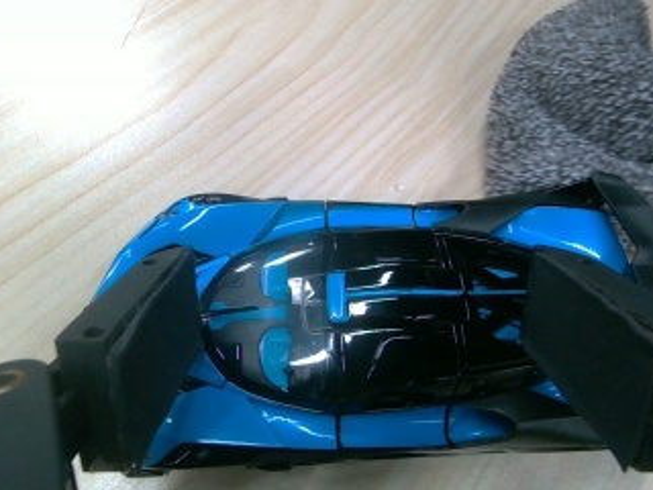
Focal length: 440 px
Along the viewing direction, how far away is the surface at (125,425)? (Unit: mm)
62 mm
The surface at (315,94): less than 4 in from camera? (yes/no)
No
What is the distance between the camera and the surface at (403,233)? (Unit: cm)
10.9 cm
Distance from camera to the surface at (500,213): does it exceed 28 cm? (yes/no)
No
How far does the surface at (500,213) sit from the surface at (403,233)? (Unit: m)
0.029 m
